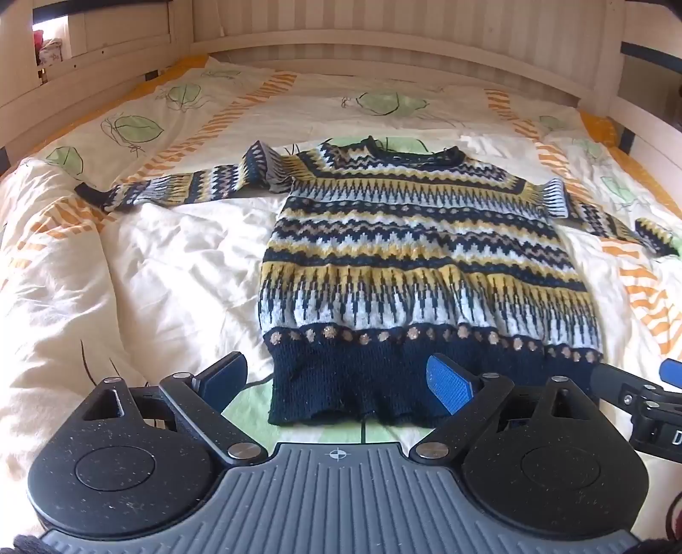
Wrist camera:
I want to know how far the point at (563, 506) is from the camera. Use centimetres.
3.6

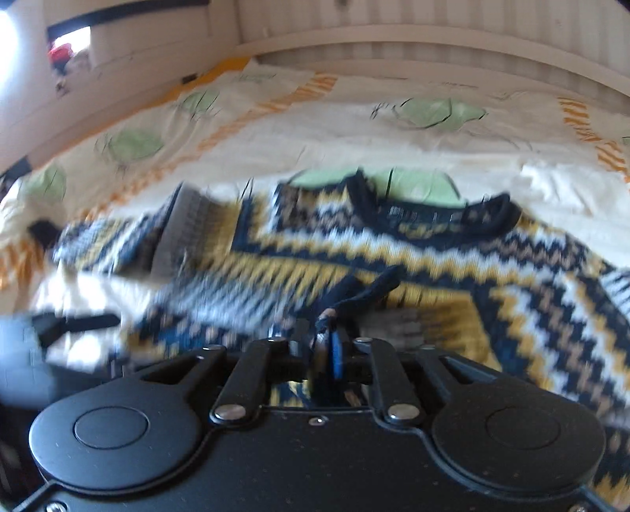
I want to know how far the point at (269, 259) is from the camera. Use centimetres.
25.0

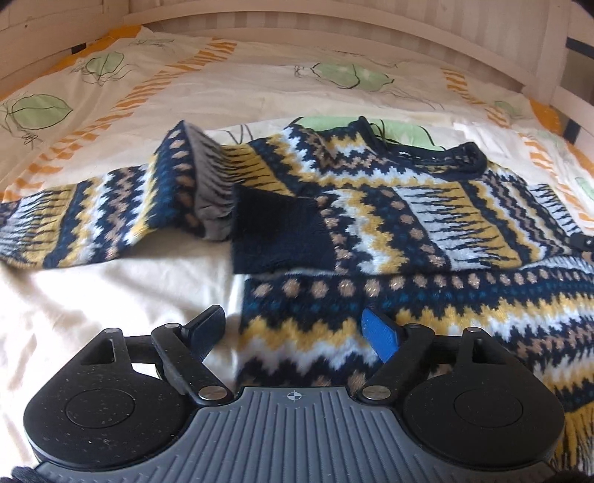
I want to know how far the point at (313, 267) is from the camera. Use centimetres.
16.1

